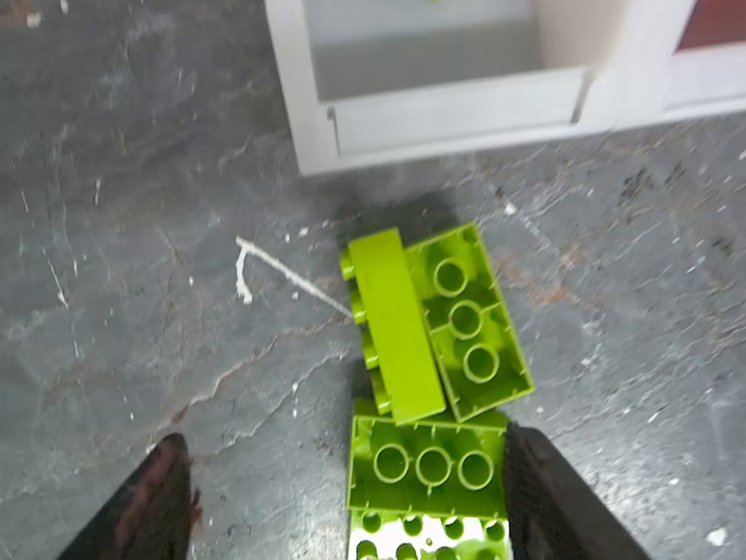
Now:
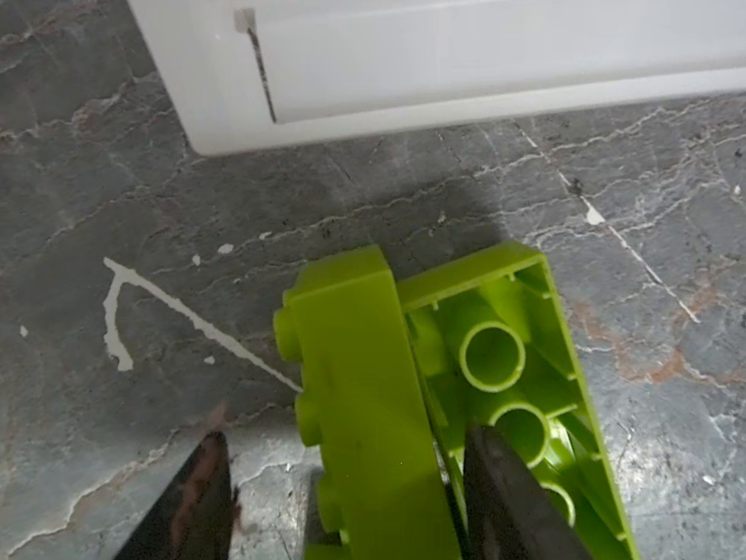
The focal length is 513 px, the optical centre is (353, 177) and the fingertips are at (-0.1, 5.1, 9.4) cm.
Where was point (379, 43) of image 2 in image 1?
[389, 121]
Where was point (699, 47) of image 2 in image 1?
[540, 117]
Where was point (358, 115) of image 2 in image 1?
[381, 153]
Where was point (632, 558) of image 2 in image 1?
[528, 384]
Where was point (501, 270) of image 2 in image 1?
[453, 231]
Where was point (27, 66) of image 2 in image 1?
[194, 134]
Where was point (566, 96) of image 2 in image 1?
[485, 141]
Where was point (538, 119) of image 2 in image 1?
[475, 154]
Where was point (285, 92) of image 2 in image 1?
[346, 143]
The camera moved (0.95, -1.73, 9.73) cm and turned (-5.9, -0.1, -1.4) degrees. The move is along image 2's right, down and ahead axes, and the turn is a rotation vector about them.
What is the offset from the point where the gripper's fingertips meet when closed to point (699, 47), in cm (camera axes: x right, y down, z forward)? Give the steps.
Same point in image 1: (540, 117)
Lens distortion: small
Without the rotation = (540, 117) rotated by (5.9, 0.1, 1.4) degrees = (546, 67)
Parallax in x = 546 − 699 = -153 px
Pixels from centre = 546 − 353 = 193 px
Depth = (focal length × move right − pixels from centre × move ahead) / parallax = (513 × 0.95 − 193 × 9.73) / (-153) = (487.35 − 1877.89) / (-153) = -1390.54 / (-153) = 9.1 cm
Right of the camera ≈ 6.1 cm
Down from the camera ≈ -2.1 cm
From the fingertips = (right, down, depth) − fingertips = (6.1, -2.1, 9.1) − (-0.1, 5.1, 9.4) = (6.2, -7.2, -0.3) cm
Would the fingertips close on that exact spot? no
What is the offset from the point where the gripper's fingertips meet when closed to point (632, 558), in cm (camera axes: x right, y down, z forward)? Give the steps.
Same point in image 1: (528, 384)
Lens distortion: small
Without the rotation = (528, 384) rotated by (5.9, 0.1, 1.4) degrees = (518, 329)
Parallax in y = 329 − 558 = -229 px
Pixels from centre = 329 − 177 = 152 px
Depth = (focal length × move down − pixels from centre × move ahead) / parallax = (513 × (-1.73) − 152 × 9.73) / (-229) = (-887.49 − 1478.96) / (-229) = -2366.45 / (-229) = 10.3 cm
Right of the camera ≈ 5.6 cm
Down from the camera ≈ 7.2 cm
From the fingertips = (right, down, depth) − fingertips = (5.6, 7.2, 10.3) − (-0.1, 5.1, 9.4) = (5.7, 2.1, 0.9) cm
Would the fingertips close on that exact spot? no
